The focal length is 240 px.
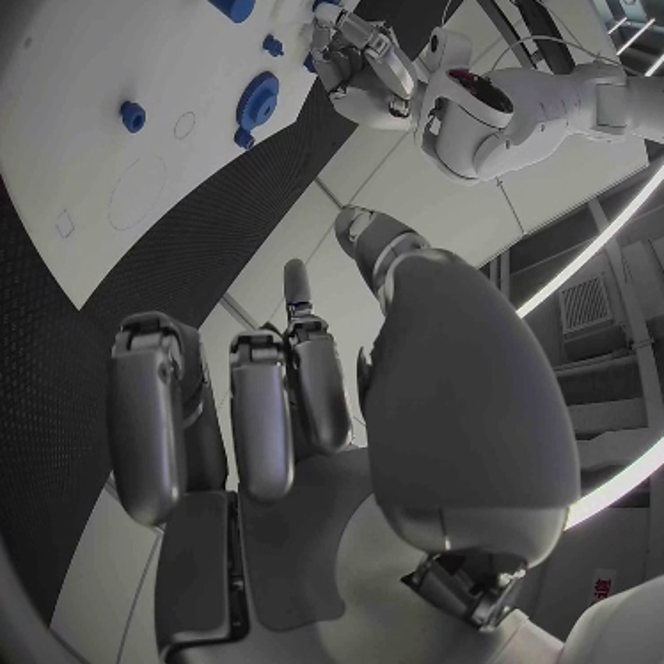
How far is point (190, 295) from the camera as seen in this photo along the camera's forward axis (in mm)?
513

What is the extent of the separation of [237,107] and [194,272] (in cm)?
31.5

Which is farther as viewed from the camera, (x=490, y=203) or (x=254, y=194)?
(x=490, y=203)

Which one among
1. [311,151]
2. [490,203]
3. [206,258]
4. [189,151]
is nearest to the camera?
[189,151]

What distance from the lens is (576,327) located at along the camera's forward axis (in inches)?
58.84

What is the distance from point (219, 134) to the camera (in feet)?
0.723

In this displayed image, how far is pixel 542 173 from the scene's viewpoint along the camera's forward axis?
38.41 inches

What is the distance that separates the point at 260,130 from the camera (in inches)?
11.66

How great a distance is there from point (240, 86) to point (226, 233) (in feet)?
1.100

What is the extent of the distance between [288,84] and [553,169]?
1.665m

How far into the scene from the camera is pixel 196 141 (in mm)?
193

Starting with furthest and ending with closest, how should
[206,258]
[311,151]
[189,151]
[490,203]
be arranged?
[490,203]
[311,151]
[206,258]
[189,151]

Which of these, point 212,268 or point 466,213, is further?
point 466,213

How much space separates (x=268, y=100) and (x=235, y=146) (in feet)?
0.243

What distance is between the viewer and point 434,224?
1317mm

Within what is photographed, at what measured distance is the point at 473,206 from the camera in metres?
1.216

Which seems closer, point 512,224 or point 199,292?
point 199,292

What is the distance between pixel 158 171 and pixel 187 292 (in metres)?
0.346

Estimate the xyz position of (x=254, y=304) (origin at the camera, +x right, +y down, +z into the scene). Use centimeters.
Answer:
(-42.1, -11.6, 127.3)

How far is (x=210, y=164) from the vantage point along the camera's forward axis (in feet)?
0.809

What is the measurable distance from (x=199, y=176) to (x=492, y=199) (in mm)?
1547

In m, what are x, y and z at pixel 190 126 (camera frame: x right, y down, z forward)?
(-0.137, -0.149, 0.172)

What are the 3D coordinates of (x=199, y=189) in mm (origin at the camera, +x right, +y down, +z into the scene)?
(-181, -148, 274)
